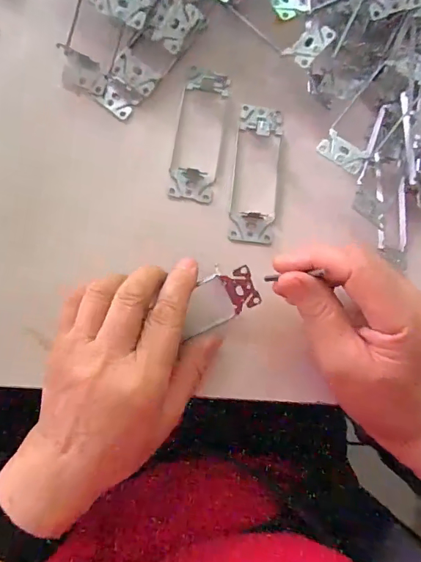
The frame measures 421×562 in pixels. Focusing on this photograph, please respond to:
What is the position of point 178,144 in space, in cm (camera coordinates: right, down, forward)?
(-2.4, -10.3, 30.9)

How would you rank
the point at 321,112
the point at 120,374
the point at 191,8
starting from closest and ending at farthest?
1. the point at 120,374
2. the point at 191,8
3. the point at 321,112

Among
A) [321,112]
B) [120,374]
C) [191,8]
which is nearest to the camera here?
[120,374]

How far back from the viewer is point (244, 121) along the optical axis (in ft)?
1.029

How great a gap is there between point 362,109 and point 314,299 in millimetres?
173

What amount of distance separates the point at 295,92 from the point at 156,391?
0.249 metres

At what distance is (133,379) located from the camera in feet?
0.765

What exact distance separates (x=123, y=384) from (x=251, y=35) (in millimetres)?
273

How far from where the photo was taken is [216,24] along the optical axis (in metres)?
0.314

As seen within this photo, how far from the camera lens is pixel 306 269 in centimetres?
24.0

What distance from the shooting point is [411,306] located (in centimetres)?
22.5

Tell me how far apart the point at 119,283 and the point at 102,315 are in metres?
0.023

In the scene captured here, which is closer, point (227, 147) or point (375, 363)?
point (375, 363)

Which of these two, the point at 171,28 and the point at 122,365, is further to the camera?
the point at 171,28

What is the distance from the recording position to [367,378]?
239 millimetres

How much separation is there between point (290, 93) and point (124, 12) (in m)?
0.134

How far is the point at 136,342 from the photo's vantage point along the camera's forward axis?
24.7 cm

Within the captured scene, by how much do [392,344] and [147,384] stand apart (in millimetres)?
140

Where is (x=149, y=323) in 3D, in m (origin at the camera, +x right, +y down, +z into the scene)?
(-0.037, 0.026, 0.251)

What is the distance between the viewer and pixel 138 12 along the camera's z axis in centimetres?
28.0

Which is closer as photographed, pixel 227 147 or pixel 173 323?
pixel 173 323

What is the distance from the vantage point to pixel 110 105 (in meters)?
0.313

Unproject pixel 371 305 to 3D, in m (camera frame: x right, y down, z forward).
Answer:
(0.090, 0.014, 0.229)
